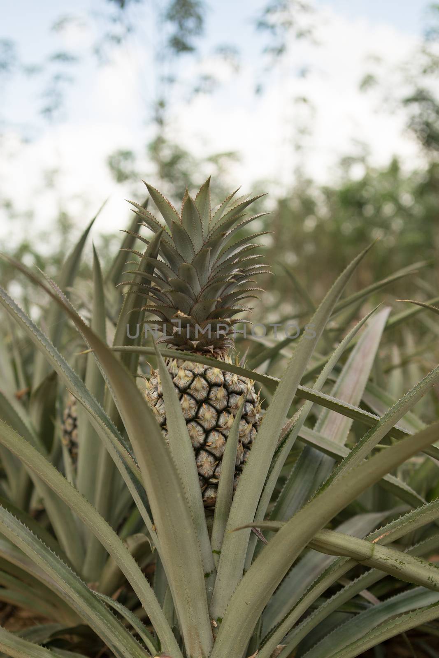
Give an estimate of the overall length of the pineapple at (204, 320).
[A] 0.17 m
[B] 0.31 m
[B]
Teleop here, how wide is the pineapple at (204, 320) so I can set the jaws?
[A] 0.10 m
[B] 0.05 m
[A]
